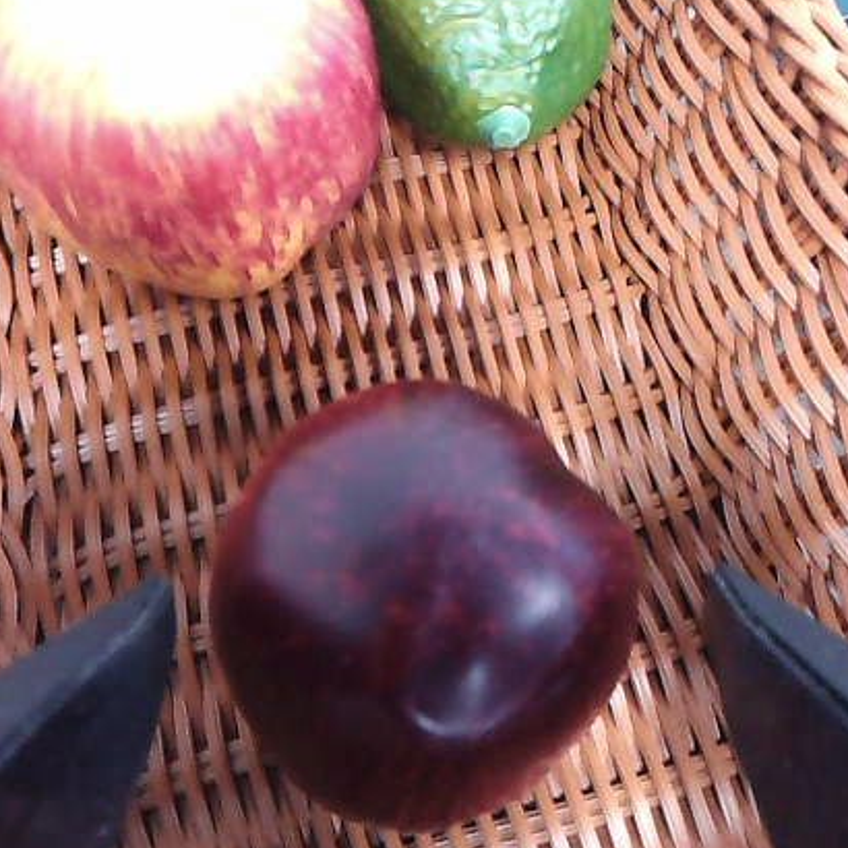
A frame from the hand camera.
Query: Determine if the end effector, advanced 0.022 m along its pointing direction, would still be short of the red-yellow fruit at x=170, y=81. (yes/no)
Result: yes
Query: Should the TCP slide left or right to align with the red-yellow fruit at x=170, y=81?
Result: left
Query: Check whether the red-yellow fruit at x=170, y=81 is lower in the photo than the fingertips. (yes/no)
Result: no
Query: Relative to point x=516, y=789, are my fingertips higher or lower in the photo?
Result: higher
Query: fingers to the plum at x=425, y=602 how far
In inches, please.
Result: 0.3
